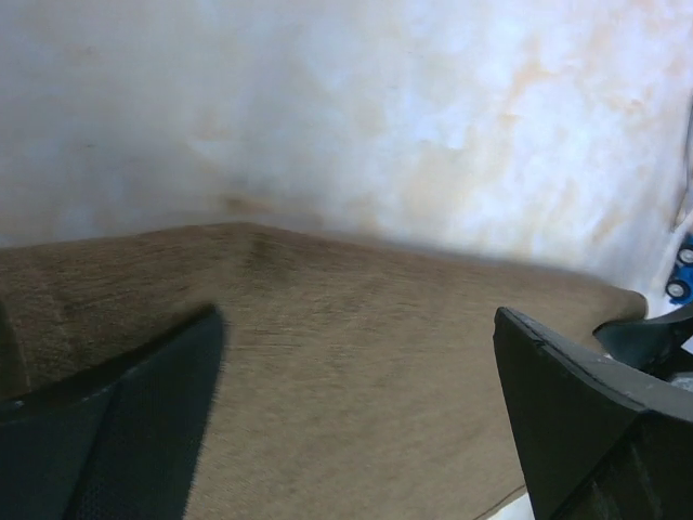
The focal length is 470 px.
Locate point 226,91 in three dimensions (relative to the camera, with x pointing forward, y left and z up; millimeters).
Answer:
(128, 33, 46)

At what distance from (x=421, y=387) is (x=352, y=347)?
0.070 m

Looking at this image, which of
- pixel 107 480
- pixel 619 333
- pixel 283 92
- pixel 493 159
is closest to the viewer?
pixel 107 480

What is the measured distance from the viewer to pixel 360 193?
0.175 metres

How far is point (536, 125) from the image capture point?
242 millimetres

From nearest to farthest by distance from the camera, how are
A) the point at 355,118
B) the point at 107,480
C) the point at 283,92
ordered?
1. the point at 107,480
2. the point at 283,92
3. the point at 355,118

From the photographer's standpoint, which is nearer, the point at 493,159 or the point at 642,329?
the point at 493,159

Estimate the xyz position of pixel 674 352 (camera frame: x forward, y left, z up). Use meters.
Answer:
(0.401, -0.289, -0.082)

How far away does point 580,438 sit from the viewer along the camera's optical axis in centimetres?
9.0

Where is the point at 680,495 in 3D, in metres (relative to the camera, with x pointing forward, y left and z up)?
(0.062, -0.046, -0.032)

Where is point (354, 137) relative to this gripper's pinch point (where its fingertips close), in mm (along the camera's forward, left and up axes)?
(14, 1, 62)

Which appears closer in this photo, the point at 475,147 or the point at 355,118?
the point at 355,118

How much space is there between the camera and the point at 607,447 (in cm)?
8.0

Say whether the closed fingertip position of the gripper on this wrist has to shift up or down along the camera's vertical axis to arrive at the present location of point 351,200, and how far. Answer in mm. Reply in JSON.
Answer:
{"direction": "up", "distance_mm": 41}

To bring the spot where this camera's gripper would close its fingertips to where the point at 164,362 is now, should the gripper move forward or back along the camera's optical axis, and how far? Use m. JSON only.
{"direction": "back", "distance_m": 0.044}

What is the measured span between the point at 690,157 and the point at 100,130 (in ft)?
1.771

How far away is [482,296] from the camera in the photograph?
0.253 metres

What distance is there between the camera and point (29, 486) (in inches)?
2.48

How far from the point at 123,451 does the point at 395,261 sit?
129 mm

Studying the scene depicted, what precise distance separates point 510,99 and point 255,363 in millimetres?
166

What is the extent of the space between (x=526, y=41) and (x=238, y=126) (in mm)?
151

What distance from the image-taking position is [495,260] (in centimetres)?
26.3

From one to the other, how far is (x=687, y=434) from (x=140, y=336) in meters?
0.122

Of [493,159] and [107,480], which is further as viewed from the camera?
[493,159]

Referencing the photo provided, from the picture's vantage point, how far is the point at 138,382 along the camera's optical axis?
0.093 meters

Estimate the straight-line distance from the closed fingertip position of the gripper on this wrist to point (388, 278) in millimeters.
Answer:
50

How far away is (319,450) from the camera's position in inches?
8.18
